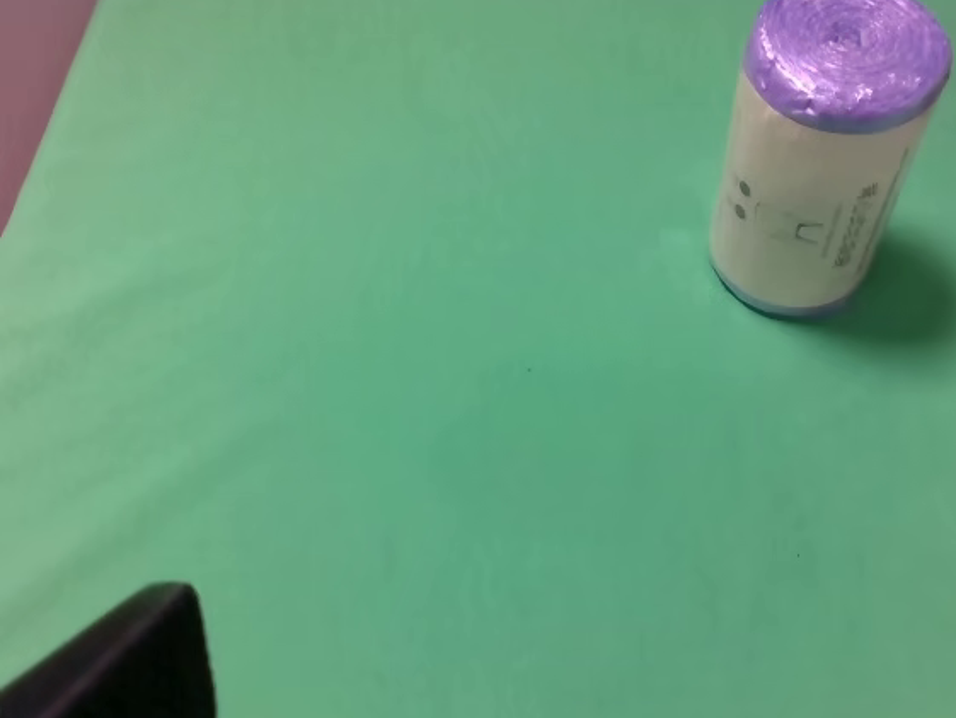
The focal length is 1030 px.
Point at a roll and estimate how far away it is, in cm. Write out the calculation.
Pixel: (825, 149)
Edge pixels: (733, 108), (902, 180)
Span in the image = √((902 - 733)² + (180 - 108)²) = 184 px
Real span ≈ 6.2 cm
Distance = focal length · real span / span in the image = 1030 · 6.2 / 184 = 34.7 cm
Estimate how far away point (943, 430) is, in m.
0.386
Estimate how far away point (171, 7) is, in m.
0.504
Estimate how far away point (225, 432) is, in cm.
38.8
